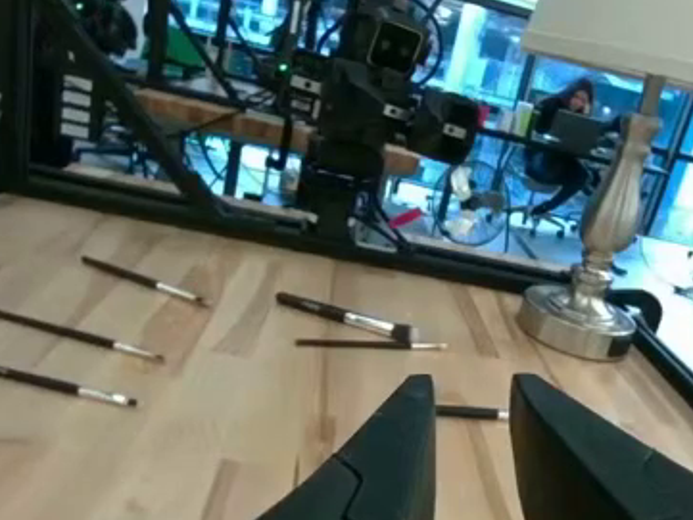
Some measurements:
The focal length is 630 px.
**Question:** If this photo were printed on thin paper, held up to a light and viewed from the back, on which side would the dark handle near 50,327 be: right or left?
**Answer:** right

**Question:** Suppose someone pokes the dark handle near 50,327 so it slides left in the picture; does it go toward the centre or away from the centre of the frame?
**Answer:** away from the centre

